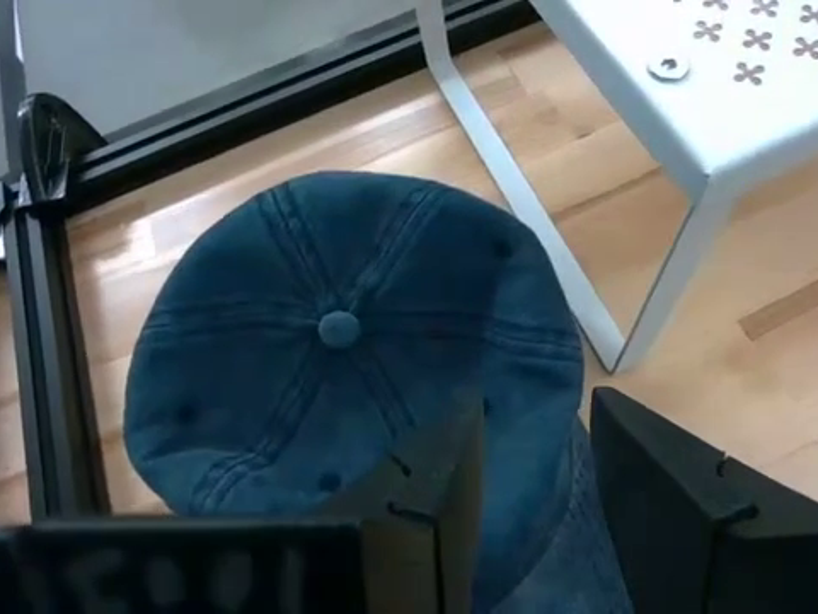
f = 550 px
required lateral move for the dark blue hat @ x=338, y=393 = left
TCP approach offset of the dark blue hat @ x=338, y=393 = 111 mm
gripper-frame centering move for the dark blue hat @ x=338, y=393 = left: 73 mm / down: 56 mm
